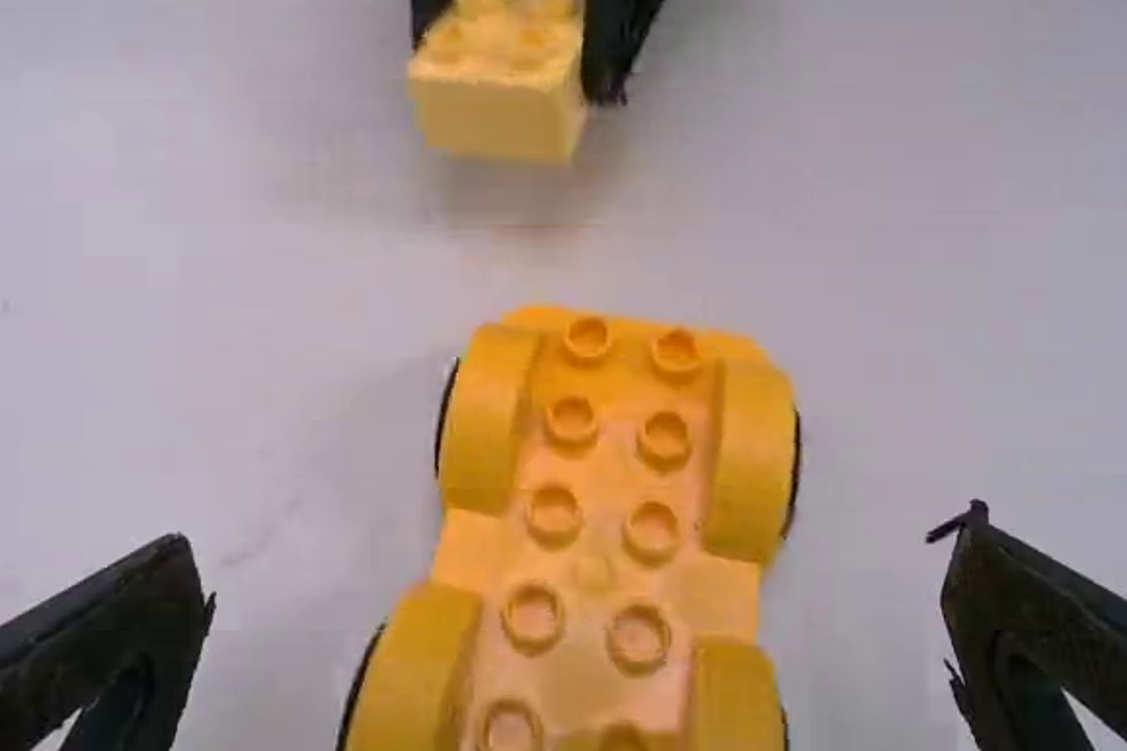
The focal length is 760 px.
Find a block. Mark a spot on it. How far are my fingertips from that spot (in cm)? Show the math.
Where the fingertips would meet: at (572, 570), depth ≈ 9.5 cm
Block: at (494, 71), depth ≈ 14.8 cm
Forward = object depth − fingertip depth = 14.8 − 9.5 = 5.3 cm
Right of the fingertips ≈ -1.5 cm
Down from the fingertips ≈ -7.8 cm
Straight-line distance = √(forward² + right² + down²) = √(5.3² + (-1.5)² + (-7.8)²) = 9.5 cm
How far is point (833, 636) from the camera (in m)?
0.134
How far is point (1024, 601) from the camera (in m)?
0.078
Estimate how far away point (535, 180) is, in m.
0.195
